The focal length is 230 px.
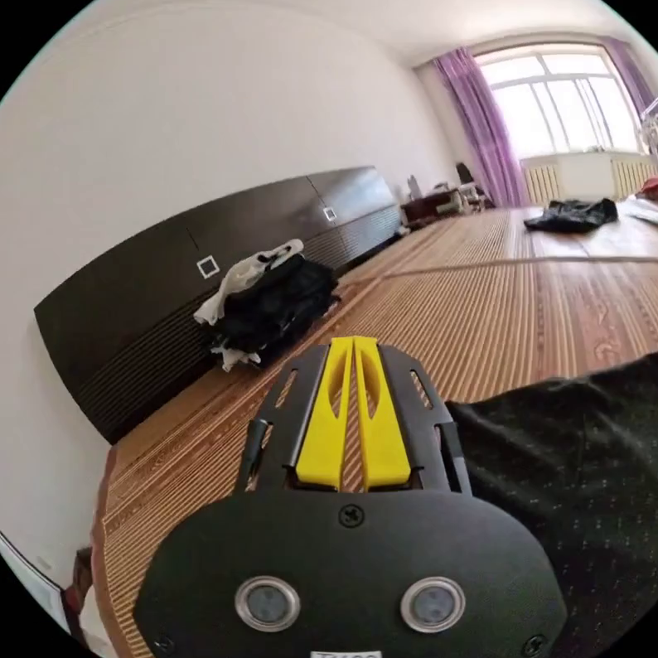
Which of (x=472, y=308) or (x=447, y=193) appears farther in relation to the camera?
(x=447, y=193)

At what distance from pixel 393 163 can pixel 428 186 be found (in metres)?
0.534

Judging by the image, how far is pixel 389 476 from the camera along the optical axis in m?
0.058

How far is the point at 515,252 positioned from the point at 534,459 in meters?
0.616

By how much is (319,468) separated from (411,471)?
28 millimetres

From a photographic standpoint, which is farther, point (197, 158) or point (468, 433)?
point (197, 158)

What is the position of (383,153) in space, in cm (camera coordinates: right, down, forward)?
(38.1, -132.4, 145.1)

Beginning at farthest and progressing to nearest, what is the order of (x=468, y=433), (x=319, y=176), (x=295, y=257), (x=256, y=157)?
(x=319, y=176)
(x=256, y=157)
(x=295, y=257)
(x=468, y=433)

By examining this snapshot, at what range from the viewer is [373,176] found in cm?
135.4

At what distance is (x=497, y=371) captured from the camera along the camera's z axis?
0.864 feet

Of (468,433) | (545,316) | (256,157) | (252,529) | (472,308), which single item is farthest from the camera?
(256,157)

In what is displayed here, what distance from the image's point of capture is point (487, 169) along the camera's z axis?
1.977 m

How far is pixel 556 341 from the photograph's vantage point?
0.774 ft

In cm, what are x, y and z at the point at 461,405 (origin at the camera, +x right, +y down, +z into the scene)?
(16.0, 9.3, 24.6)

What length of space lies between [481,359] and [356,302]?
1.537 ft

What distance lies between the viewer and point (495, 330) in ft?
1.074

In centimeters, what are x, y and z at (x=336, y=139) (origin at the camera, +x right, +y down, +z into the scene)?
(2.5, -116.4, 117.2)

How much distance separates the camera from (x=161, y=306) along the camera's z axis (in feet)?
2.131

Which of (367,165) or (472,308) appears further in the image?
(367,165)

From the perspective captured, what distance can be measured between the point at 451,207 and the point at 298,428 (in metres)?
1.756

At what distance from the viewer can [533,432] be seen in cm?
16.6

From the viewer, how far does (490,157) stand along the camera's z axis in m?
1.890

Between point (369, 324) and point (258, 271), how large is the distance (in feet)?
0.932
